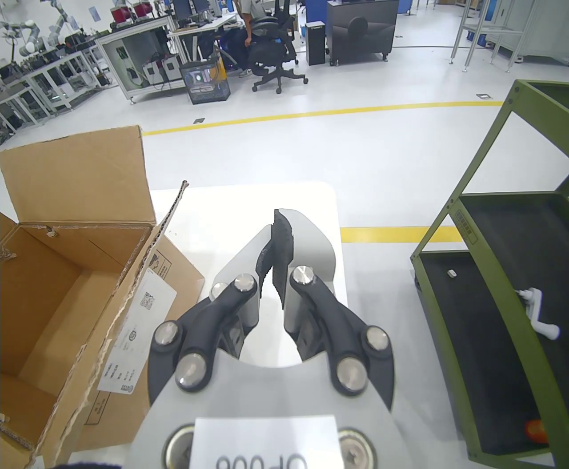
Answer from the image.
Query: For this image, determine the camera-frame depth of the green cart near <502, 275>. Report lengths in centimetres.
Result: 45.4 centimetres from the camera.
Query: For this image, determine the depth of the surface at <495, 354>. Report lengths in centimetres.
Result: 60.5 centimetres from the camera.
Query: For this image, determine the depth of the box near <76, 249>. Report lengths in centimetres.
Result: 36.7 centimetres from the camera.
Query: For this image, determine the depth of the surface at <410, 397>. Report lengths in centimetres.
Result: 68.4 centimetres from the camera.
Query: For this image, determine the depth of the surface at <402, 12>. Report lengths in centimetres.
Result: 413.3 centimetres from the camera.
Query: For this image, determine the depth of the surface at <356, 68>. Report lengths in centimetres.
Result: 263.0 centimetres from the camera.
